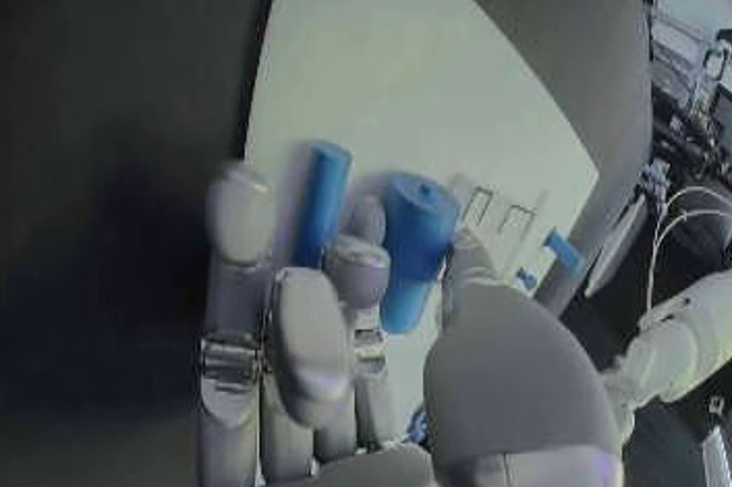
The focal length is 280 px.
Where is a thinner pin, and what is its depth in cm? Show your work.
Pixel: (318, 204)
Edge pixels: (301, 202), (340, 210)
Size in the image = sqrt((340 - 301)^2 + (210 - 202)^2) = 40 px
Real size: about 1.4 cm
Depth = focal length * real size / size in the image = 280 * 1.4 / 40 = 9.8 cm
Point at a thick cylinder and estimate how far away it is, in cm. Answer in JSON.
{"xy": [413, 245], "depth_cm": 11.6}
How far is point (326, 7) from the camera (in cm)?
7.0
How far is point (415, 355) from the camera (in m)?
0.234
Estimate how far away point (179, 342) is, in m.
0.103
